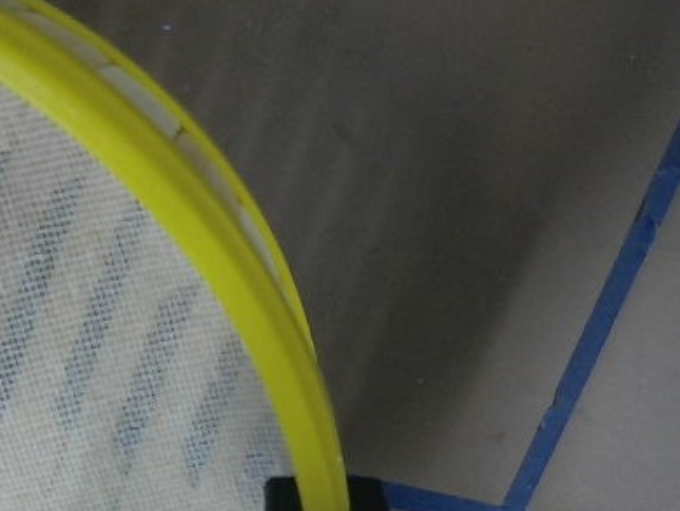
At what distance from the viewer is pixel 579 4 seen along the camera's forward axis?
0.243 metres

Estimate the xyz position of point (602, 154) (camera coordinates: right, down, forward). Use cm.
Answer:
(8.1, -3.2, 26.1)

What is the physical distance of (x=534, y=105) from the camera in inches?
9.82

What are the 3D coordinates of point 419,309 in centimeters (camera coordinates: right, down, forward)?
(2.5, 1.7, 26.2)

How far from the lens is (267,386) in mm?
127

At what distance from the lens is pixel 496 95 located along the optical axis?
0.805ft

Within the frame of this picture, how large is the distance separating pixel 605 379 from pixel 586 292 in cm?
3.5

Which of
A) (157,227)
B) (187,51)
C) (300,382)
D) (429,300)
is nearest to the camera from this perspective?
(300,382)

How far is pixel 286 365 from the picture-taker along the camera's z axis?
12.6 cm

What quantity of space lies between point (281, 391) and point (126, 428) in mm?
52

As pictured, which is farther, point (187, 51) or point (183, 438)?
point (187, 51)

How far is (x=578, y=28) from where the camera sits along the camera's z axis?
0.246 m

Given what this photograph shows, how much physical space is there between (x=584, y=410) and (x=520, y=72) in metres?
0.121

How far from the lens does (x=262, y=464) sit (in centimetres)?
16.0

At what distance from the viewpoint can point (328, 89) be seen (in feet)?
0.762

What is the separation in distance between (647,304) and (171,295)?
0.186 m

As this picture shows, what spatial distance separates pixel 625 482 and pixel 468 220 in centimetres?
12.2

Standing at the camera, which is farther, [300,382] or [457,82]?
[457,82]

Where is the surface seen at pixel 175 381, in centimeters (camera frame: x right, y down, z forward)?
(-3.3, 2.5, 16.0)

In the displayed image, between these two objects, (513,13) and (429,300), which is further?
(429,300)

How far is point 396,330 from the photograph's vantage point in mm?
262

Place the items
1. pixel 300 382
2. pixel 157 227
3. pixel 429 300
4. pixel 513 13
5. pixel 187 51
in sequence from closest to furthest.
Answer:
pixel 300 382 < pixel 157 227 < pixel 187 51 < pixel 513 13 < pixel 429 300

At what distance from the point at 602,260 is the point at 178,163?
0.192 meters
